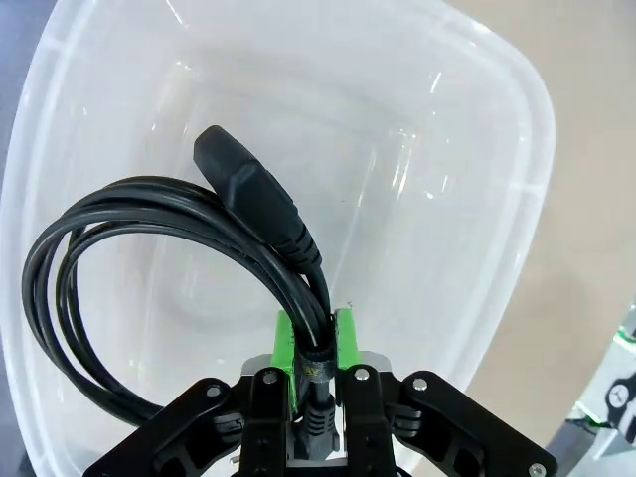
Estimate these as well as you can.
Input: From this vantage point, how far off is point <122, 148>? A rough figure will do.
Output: Roughly 18 cm from the viewpoint.
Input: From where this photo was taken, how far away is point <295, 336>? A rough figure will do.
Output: 13 cm from the camera.
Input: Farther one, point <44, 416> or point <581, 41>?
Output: Point <581, 41> is further away.
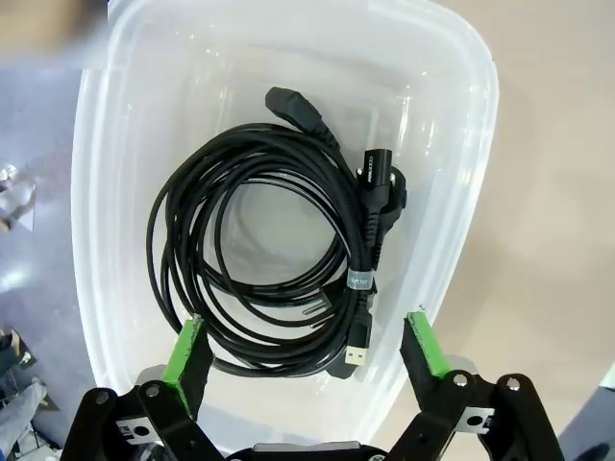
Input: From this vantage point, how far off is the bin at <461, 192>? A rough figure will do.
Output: Roughly 15 cm from the viewpoint.
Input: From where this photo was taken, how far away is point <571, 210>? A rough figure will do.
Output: 24 cm from the camera.
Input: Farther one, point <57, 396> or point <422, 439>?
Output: Point <57, 396> is further away.
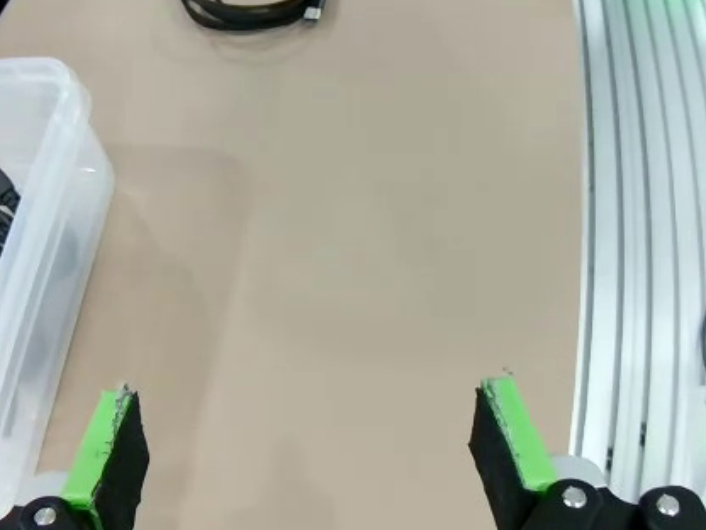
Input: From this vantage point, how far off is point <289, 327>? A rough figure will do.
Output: Roughly 40 cm from the viewpoint.
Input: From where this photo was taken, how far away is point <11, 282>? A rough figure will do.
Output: 31 cm from the camera.
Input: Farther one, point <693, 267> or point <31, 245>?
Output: Point <693, 267> is further away.
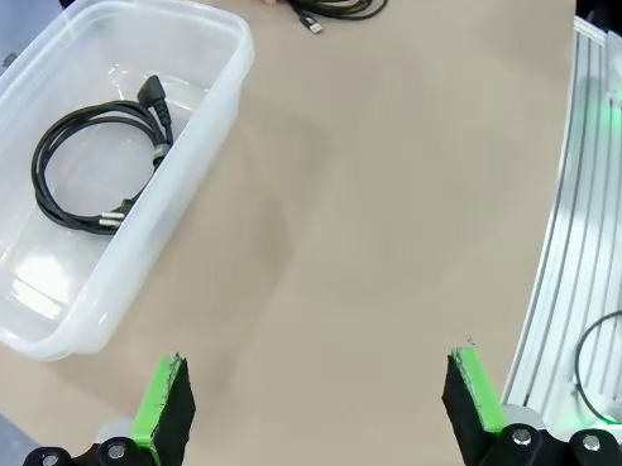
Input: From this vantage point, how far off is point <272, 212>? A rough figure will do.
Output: Roughly 43 cm from the viewpoint.
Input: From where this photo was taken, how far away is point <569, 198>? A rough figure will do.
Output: 65 cm from the camera.
